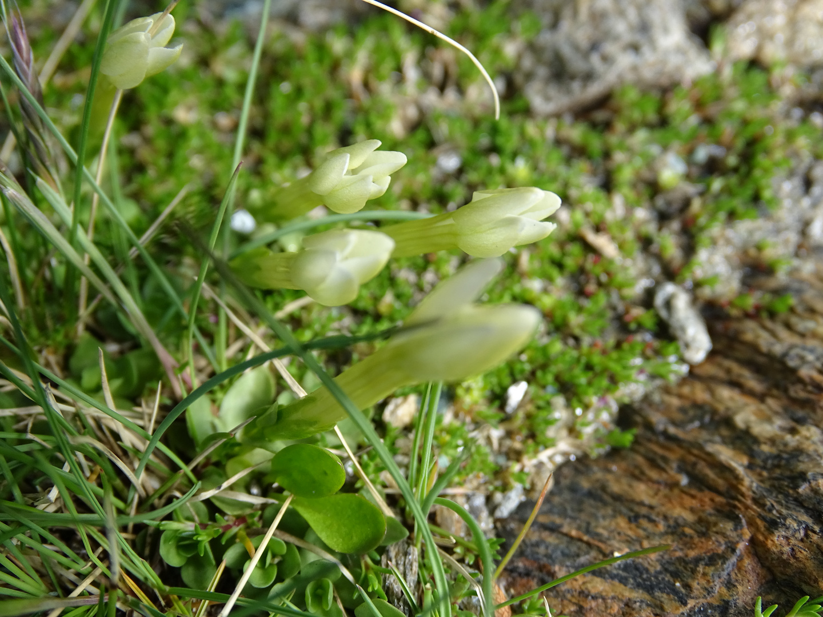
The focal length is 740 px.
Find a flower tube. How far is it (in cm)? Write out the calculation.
Position in the image: (416, 355)
Edge pixels: (243, 439), (530, 306)
Size in the image = √((530 − 243)² + (439 − 306)²) = 316 px
True size ≈ 3.0 cm
Distance = focal length × true size / size in the image = 740 × 3.0 / 316 = 7.0 cm
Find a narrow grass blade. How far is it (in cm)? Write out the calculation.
Position in the image: (204, 267)
Edge pixels: (192, 384), (239, 164)
Size in the image = √((239 − 192)² + (384 − 164)²) = 225 px
True size ≈ 2.7 cm
Distance = focal length × true size / size in the image = 740 × 2.7 / 225 = 8.9 cm
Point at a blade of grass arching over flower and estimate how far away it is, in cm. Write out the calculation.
Position in the image: (240, 369)
Edge pixels: (135, 471), (392, 330)
Size in the image = √((392 − 135)² + (471 − 330)²) = 293 px
True size ≈ 3.1 cm
Distance = focal length × true size / size in the image = 740 × 3.1 / 293 = 7.8 cm
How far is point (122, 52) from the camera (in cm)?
8.9
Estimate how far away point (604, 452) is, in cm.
11.8
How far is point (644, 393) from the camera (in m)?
0.13
